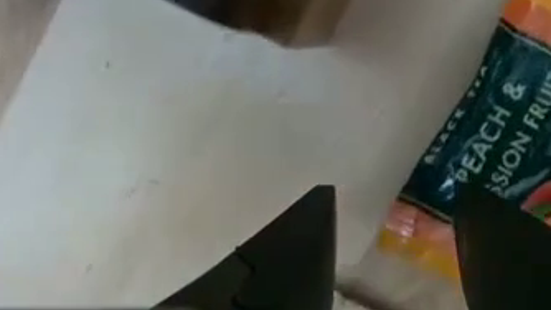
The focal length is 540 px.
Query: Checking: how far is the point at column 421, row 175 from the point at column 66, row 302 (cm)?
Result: approximately 8.9 cm
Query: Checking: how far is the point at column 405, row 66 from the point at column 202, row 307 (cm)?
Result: approximately 6.8 cm
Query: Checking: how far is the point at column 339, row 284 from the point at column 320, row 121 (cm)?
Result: approximately 3.7 cm
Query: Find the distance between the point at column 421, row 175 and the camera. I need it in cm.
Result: approximately 11.3 cm
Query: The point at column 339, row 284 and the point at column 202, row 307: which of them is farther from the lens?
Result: the point at column 339, row 284
